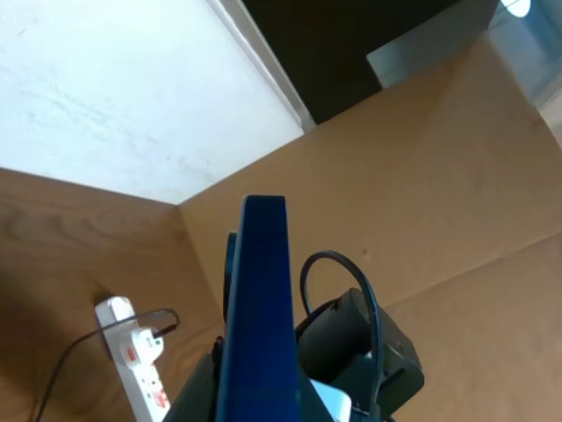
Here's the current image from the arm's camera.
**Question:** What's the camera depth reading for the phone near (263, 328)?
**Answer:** 7.8 cm.

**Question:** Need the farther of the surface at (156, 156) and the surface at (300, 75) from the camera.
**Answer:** The surface at (300, 75).

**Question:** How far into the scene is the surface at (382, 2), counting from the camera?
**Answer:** 86.5 cm.

